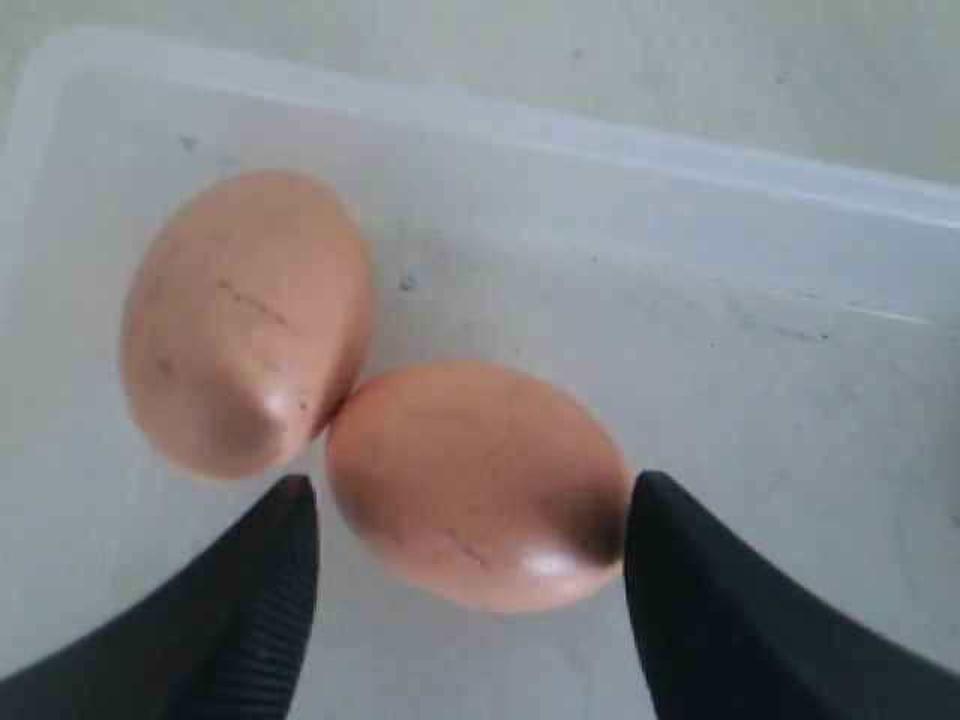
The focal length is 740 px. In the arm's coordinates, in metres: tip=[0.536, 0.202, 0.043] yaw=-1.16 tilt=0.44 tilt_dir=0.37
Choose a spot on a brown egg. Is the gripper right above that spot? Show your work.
Brown egg: at (477, 480)
Spot straight below the gripper: (474, 526)
Offset right in the picture ≈ 0.000 m
Offset up in the picture ≈ 0.008 m
Picture right, in the arm's axes = (cos(yaw), sin(yaw)) = (cos(-1.16), sin(-1.16)) = (0.399, -0.917)
Picture up, in the arm's axes = (-sin(yaw), cos(yaw)) = (0.917, 0.399)
Move = offset right · picture right + offset up · picture up = 0.000 · (0.399, -0.917) + 0.008 · (0.917, 0.399) = (0.007, 0.003) m
Goal = tip + move = (0.536, 0.202) + (0.007, 0.003) = (0.543, 0.205) m
Length of the move = √(0.007² + 0.003²) = 0.008 m
Lined up (within 0.02 m)? 0.008 < 0.02, so yes
